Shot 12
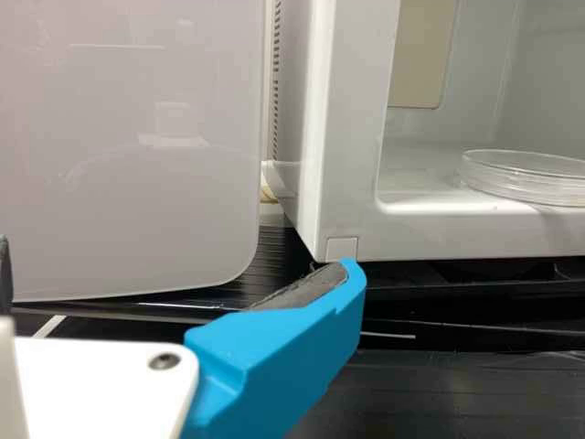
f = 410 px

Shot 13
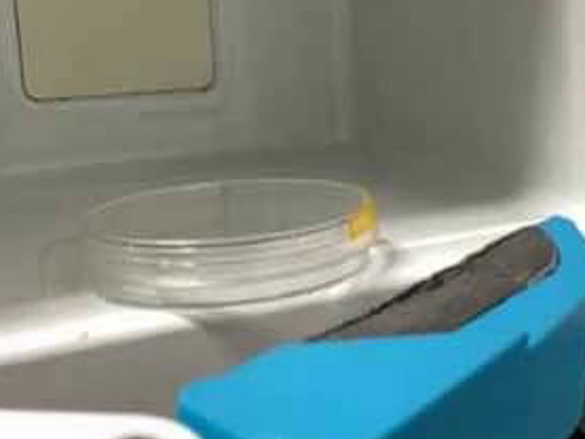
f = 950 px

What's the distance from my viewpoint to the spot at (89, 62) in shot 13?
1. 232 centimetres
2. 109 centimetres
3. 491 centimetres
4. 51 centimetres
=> 4
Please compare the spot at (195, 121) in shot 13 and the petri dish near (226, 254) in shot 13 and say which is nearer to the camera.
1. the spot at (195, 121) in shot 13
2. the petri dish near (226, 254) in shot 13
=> 2
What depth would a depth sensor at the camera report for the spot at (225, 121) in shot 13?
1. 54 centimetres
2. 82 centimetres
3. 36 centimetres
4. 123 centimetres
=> 1
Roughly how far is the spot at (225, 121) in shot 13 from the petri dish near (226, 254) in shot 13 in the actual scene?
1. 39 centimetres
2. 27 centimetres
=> 2
